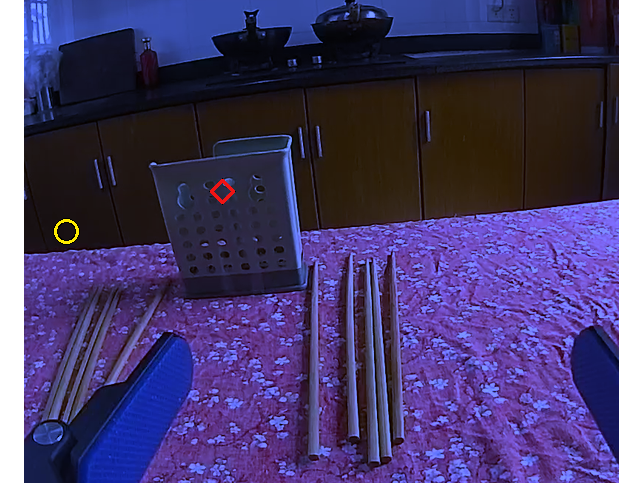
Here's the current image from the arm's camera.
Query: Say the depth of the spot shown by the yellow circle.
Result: 1617mm
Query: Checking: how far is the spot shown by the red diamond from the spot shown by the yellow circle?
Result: 1525mm
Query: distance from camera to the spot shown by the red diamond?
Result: 410mm
